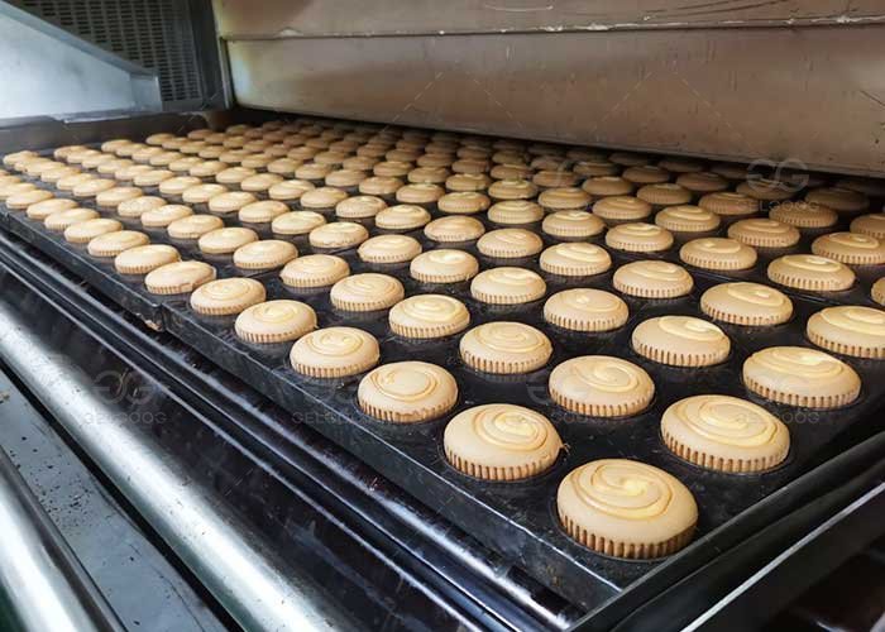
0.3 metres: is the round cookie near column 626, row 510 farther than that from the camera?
Yes
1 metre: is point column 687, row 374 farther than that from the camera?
No
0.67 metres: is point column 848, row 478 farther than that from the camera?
No
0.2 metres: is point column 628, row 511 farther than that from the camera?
Yes
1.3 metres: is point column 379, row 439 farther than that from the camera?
No
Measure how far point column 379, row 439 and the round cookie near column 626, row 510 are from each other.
I'd say 13.9 centimetres.
